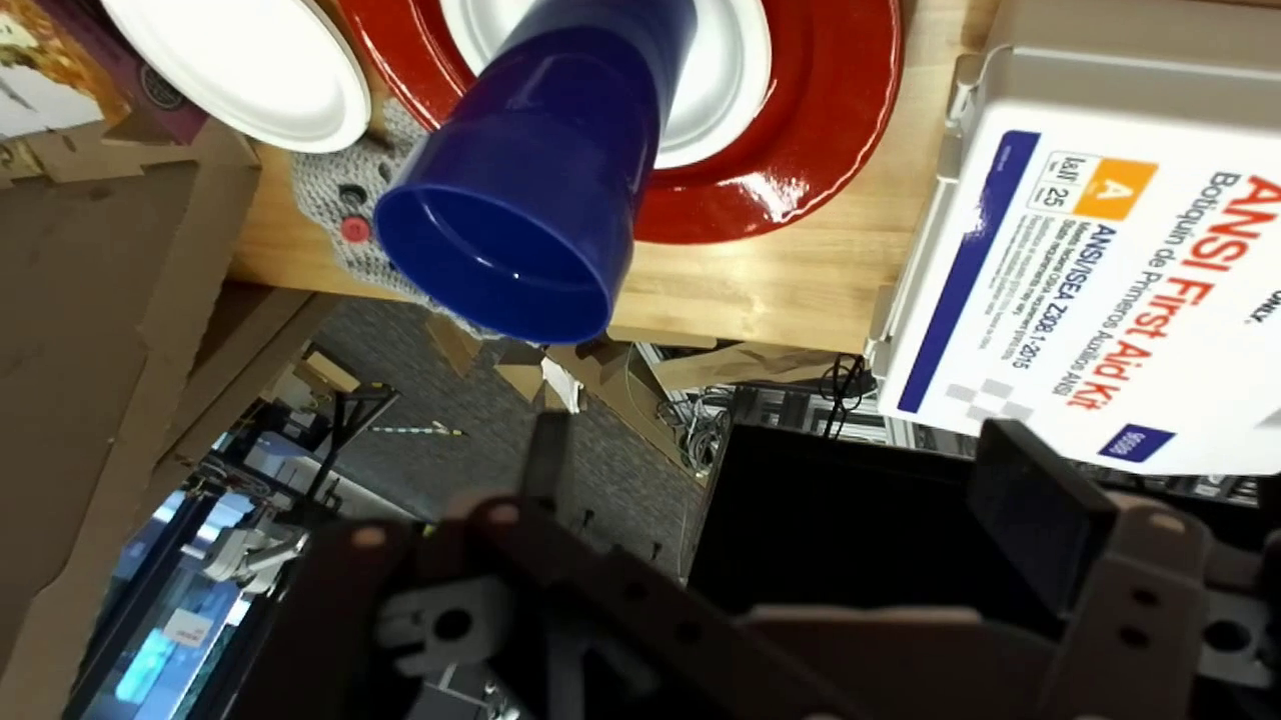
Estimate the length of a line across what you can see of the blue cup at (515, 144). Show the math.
Physical span: about 7.2 cm
Edges: (444, 124), (647, 181)
Span in pixels = sqrt((647 - 444)^2 + (181 - 124)^2) = 211 px
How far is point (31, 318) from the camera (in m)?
0.53
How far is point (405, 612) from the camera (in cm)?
10.4
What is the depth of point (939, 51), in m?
0.30
